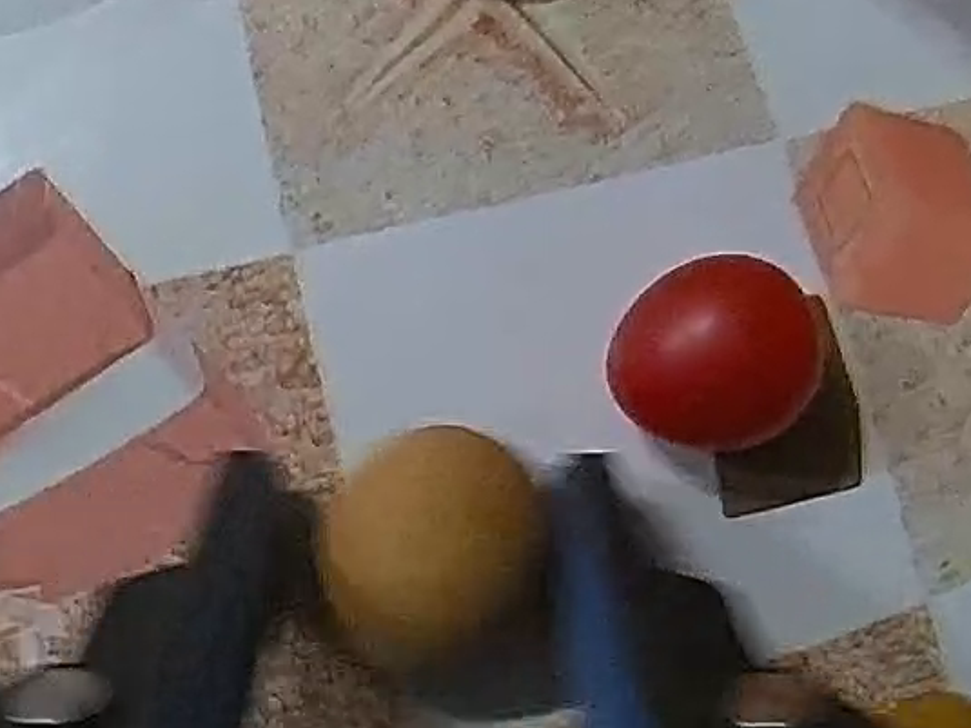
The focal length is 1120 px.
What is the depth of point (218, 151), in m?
0.142
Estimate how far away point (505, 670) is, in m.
0.121
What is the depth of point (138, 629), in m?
0.091
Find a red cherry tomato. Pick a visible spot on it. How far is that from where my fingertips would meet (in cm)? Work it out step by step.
Where the fingertips would meet: at (415, 489), depth ≈ 13.1 cm
Red cherry tomato: at (714, 354), depth ≈ 11.6 cm
Ahead = object depth − fingertip depth = 11.6 − 13.1 = -1.5 cm
Right of the fingertips ≈ 3.2 cm
Down from the fingertips ≈ -1.8 cm
Total distance = √(ahead² + right² + down²) = √((-1.5)² + 3.2² + (-1.8)²) = 4.0 cm
